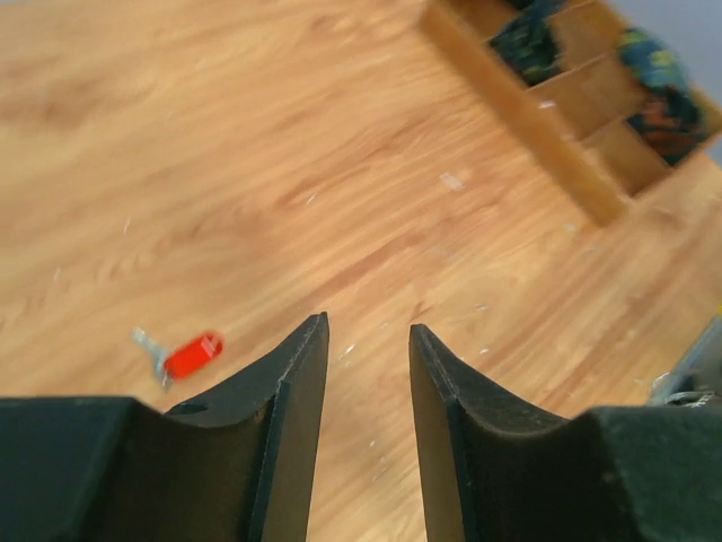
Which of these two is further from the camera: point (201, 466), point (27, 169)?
Point (27, 169)
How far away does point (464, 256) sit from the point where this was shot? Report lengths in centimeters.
44.3cm
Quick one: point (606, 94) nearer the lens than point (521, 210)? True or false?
False
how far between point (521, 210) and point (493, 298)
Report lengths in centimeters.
11.9cm
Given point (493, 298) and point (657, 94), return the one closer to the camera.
Point (493, 298)
